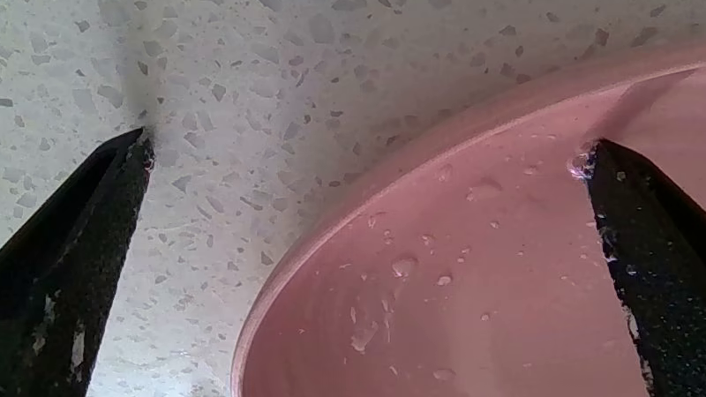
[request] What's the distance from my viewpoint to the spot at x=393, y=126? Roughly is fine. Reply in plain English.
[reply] Somewhere near 5 in.
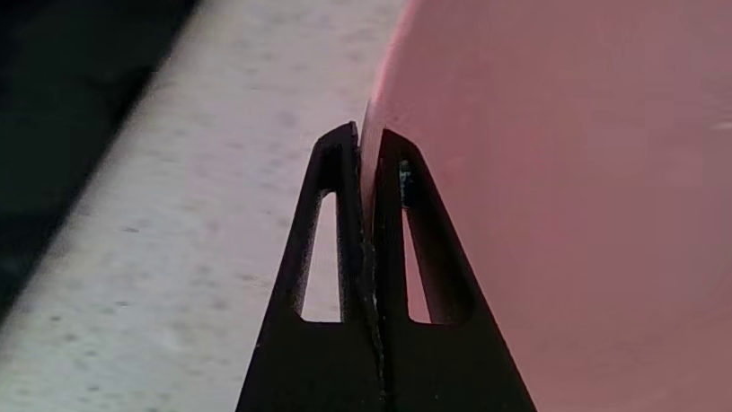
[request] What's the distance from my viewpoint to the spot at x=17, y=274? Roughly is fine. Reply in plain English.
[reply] Somewhere near 6 in.
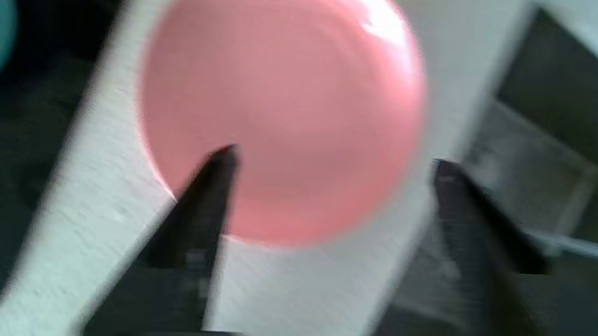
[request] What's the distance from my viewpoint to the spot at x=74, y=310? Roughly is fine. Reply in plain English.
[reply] Somewhere near 10 in.
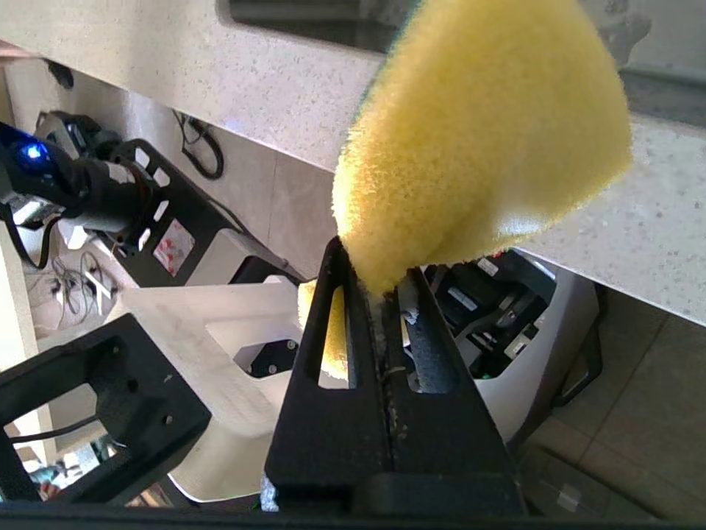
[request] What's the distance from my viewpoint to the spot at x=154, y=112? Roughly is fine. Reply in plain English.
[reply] Somewhere near 83 in.
